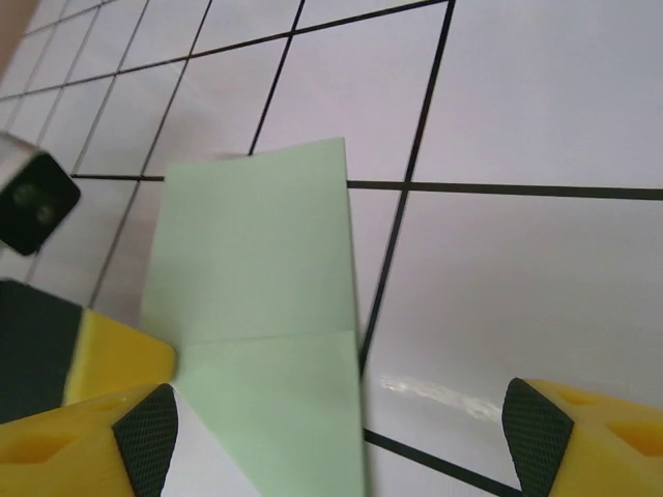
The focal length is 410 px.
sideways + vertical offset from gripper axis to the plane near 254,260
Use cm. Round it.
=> left 4 cm, down 2 cm
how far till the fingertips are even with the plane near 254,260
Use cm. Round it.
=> about 11 cm
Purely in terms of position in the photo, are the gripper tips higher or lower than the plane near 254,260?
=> lower
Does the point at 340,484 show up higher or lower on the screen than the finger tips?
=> lower
